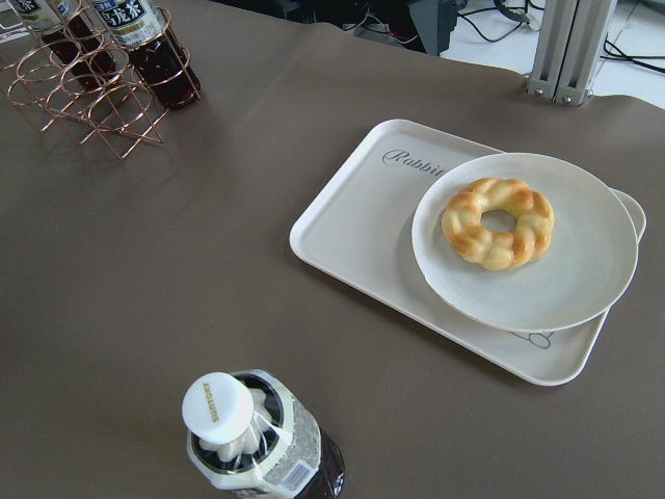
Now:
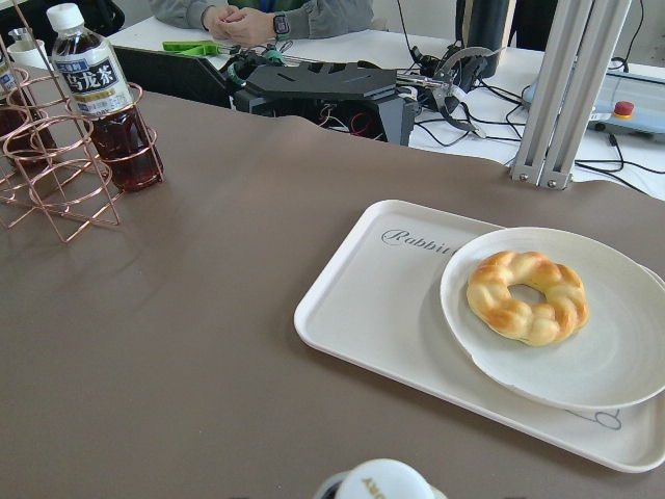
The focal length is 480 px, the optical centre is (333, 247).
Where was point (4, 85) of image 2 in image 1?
[61, 15]
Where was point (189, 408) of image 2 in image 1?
[204, 302]
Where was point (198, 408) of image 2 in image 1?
[211, 302]
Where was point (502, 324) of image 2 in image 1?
[462, 250]
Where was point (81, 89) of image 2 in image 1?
[115, 24]
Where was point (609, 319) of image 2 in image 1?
[575, 248]
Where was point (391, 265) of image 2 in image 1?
[385, 186]
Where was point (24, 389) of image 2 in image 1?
[92, 279]
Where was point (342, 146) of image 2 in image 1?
[367, 55]
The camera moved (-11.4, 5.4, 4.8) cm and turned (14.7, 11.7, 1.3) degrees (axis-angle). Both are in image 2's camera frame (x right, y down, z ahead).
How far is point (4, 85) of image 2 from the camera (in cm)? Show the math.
Same point in image 1: (61, 15)
Lens distortion: small
Corrected for the turn = (61, 15) rotated by (-14.7, -11.7, -1.3) degrees = (-58, 138)
Shift in x = -58 - 4 = -62 px
Pixels from centre = -58 - 333 = -391 px
Depth = (focal length * move right - pixels from centre * move ahead) / shift = (480 * (-11.4) - (-391) * 4.8) / (-62) = (-5472 - (-1876.8)) / (-62) = -3595.2 / (-62) = 58.0 cm
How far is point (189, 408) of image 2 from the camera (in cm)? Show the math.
Same point in image 1: (204, 302)
Lens distortion: small
Corrected for the turn = (204, 302) rotated by (-14.7, -11.7, -1.3) degrees = (80, 449)
Shift in x = 80 - 189 = -109 px
Pixels from centre = 80 - 333 = -253 px
Depth = (focal length * move right - pixels from centre * move ahead) / shift = (480 * (-11.4) - (-253) * 4.8) / (-109) = (-5472 - (-1214.4)) / (-109) = -4257.6 / (-109) = 39.1 cm
